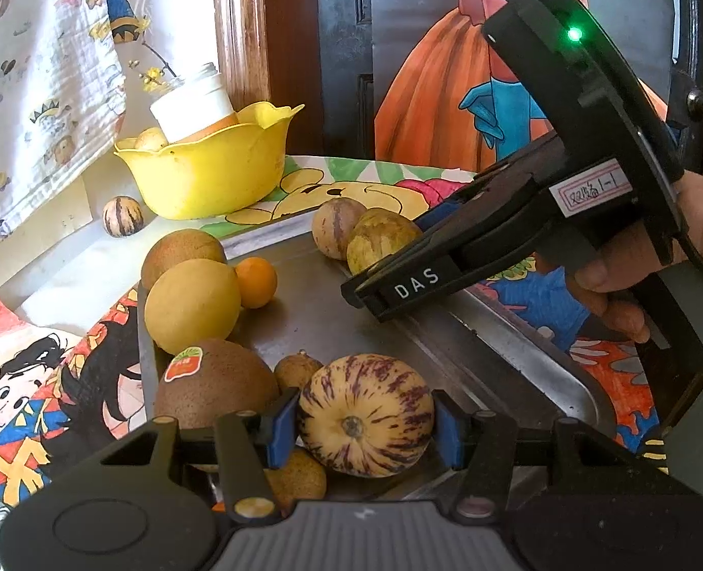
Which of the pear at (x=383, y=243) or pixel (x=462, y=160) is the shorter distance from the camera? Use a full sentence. Of the two, the pear at (x=383, y=243) and pixel (x=462, y=160), the one nearest the camera is the pear at (x=383, y=243).
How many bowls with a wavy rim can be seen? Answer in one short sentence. There is one bowl with a wavy rim.
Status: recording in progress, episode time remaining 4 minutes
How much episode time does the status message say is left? 4 minutes
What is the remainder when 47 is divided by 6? The remainder is 5.
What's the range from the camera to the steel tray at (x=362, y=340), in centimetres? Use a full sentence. As far as I can tell, the steel tray at (x=362, y=340) is 21.8 cm from the camera.
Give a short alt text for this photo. Gripper holding a striped fruit
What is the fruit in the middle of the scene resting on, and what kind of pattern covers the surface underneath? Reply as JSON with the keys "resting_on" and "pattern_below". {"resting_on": "metal tray", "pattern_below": "colourful cartoon drawings"}
